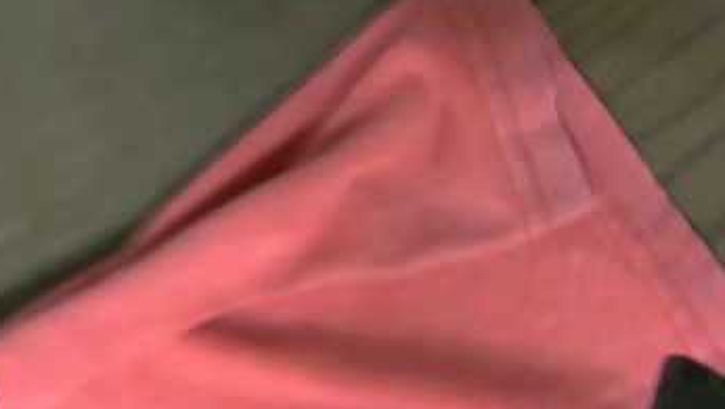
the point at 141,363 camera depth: 8 inches.
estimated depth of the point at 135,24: 8 inches.
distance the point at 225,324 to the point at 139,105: 3 inches.
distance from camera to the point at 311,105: 8 inches.
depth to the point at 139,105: 8 inches.
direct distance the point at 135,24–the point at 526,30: 4 inches.
